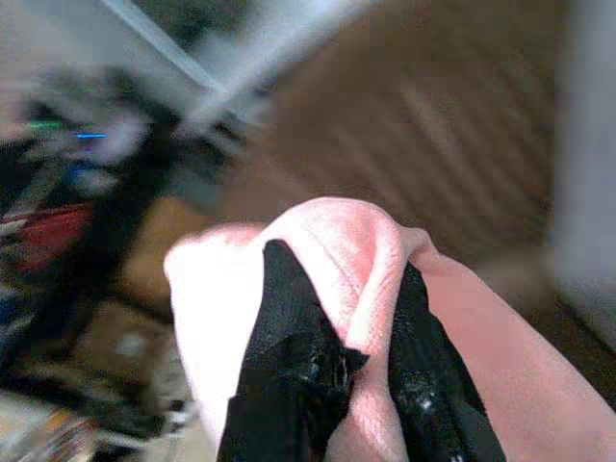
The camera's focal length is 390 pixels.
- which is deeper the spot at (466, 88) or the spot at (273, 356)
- the spot at (466, 88)
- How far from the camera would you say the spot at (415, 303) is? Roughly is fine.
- 7 centimetres
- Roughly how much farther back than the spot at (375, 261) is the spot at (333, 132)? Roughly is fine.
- 44 centimetres
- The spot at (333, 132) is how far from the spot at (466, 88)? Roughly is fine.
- 17 centimetres
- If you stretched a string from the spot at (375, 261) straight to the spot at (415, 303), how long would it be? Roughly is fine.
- 1 centimetre
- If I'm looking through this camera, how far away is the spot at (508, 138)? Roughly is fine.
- 43 centimetres
